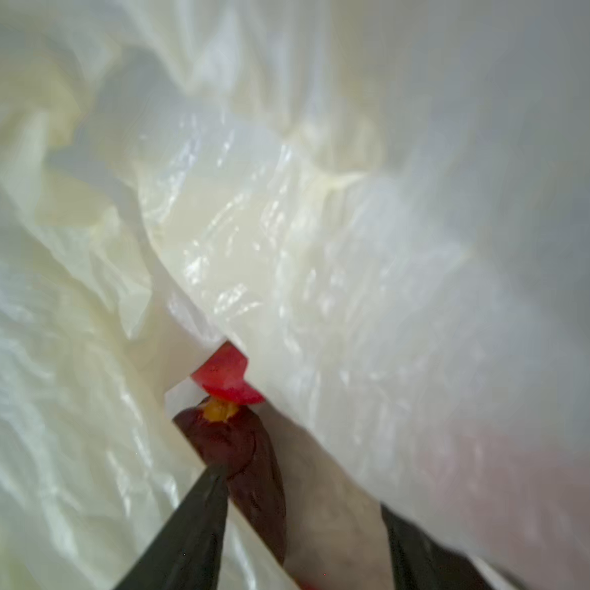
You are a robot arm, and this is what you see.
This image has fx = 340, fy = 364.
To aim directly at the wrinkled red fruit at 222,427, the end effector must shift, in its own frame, down.
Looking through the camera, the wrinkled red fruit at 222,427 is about 15.1 cm away.
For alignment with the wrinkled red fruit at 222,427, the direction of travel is left.
